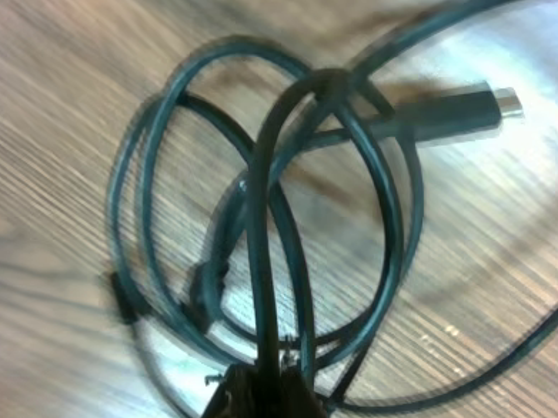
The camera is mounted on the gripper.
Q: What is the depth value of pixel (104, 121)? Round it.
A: About 0.18 meters
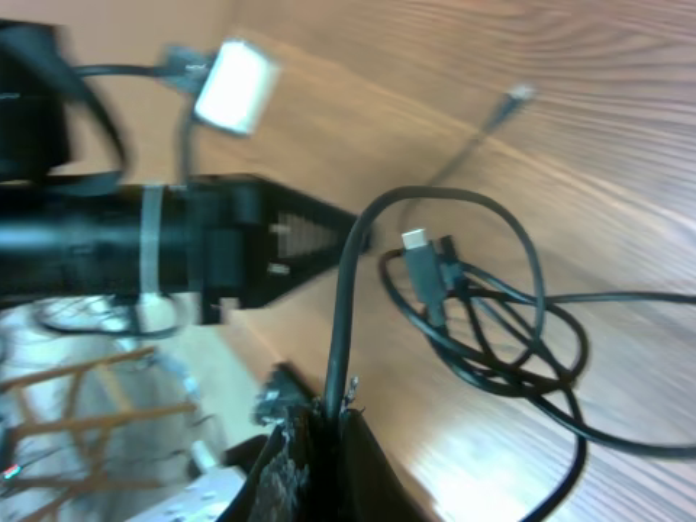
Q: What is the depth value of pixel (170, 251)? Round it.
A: About 0.21 meters
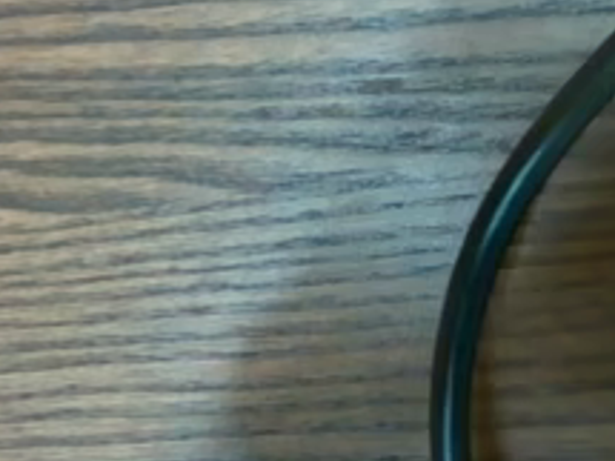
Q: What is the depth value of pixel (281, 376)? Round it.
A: About 0.13 meters
